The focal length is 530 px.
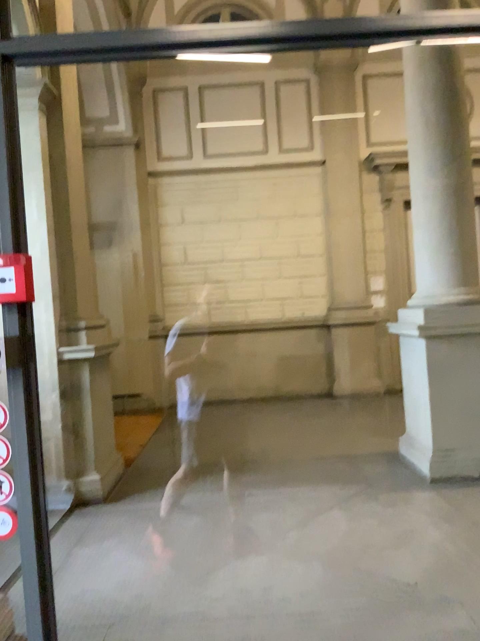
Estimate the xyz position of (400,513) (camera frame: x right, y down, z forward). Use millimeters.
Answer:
(1121, 1370, 3752)

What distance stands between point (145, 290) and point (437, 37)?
1136mm

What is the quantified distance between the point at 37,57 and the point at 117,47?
0.23 m

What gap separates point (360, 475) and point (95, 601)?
2.39m

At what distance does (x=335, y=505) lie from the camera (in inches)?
155

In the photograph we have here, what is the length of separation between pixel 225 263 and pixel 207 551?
2489mm

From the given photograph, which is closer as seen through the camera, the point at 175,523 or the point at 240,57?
the point at 240,57

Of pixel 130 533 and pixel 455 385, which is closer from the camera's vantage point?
pixel 130 533

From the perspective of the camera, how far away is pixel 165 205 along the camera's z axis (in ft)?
5.17

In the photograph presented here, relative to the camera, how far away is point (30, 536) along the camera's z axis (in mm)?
1562

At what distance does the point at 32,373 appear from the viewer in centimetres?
158

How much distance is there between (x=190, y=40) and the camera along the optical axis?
1539 mm

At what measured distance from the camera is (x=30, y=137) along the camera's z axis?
1.56 m

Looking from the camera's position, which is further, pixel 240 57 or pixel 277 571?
pixel 277 571

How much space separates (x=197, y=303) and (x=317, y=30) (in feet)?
2.84

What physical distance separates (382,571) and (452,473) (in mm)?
1635

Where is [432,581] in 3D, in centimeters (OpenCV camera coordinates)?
(104, 142, 288)

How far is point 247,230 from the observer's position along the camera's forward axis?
1575 millimetres

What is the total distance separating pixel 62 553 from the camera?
11.7 ft

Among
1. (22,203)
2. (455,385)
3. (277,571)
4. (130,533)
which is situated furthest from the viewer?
(455,385)

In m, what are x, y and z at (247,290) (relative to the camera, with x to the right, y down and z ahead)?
(0.02, -0.08, 1.60)

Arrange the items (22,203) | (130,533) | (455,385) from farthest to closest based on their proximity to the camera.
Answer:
(455,385)
(130,533)
(22,203)

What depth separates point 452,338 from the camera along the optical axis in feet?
14.6
